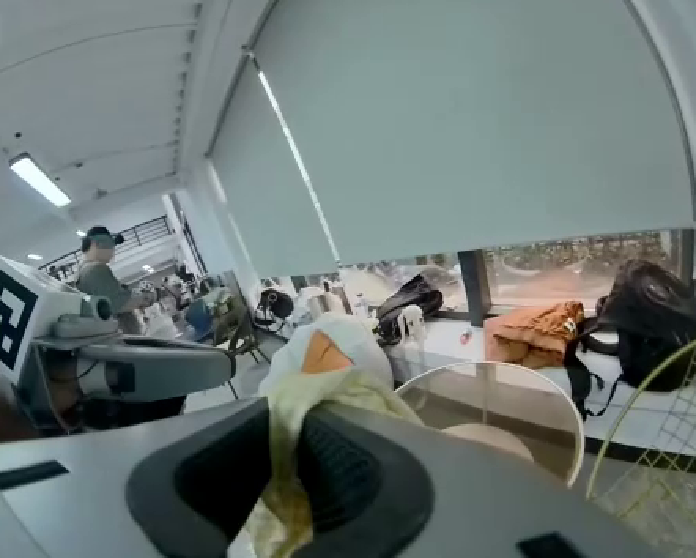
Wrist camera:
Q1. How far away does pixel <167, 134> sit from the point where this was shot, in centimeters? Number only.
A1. 211.8

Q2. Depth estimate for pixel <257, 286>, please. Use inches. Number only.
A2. 118.1

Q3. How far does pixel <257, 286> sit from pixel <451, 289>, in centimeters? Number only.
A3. 242.8

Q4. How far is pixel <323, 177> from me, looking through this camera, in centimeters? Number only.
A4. 142.1

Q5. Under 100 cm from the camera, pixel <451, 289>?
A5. no

